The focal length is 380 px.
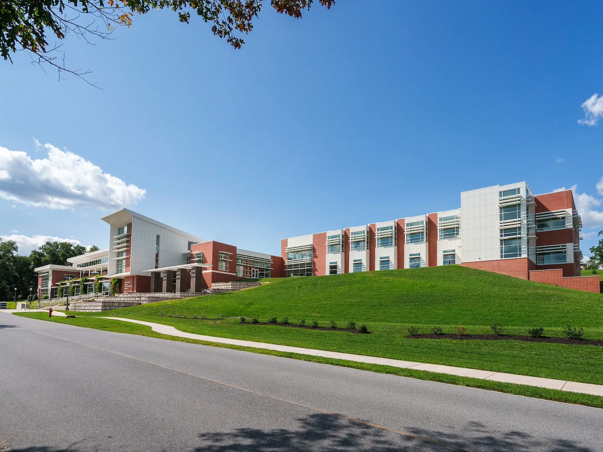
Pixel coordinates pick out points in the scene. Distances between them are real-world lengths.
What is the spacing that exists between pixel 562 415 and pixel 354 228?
5654 cm

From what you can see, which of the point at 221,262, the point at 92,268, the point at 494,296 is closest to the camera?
the point at 494,296

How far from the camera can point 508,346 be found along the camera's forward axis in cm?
1361

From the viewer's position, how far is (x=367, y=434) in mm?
5492

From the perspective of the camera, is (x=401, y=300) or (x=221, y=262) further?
(x=221, y=262)

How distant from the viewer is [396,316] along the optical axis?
81.2ft

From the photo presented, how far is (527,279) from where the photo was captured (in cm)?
4046

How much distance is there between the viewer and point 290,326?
22.0 meters

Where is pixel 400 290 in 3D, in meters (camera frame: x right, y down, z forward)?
(8.28, 5.45, 31.42)

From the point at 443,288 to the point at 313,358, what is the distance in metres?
21.7

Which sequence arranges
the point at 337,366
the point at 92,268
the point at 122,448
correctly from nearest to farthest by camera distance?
1. the point at 122,448
2. the point at 337,366
3. the point at 92,268

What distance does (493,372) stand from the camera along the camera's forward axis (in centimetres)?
991

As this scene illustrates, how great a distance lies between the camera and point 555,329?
17.5 m

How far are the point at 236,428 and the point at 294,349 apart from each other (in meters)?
8.62

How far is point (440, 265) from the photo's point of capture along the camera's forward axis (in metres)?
48.0

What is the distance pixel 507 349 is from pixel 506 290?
18.6m

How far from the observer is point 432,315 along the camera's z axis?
2431 cm

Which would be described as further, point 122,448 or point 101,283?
point 101,283

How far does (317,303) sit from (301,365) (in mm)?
20469

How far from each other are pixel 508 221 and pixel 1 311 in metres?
66.1

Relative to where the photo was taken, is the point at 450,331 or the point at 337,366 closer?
the point at 337,366

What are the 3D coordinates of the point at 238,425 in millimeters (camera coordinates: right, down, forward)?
(-980, 3096, 5853)

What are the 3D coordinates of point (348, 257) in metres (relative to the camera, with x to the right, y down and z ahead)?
(7.96, 5.41, 63.15)
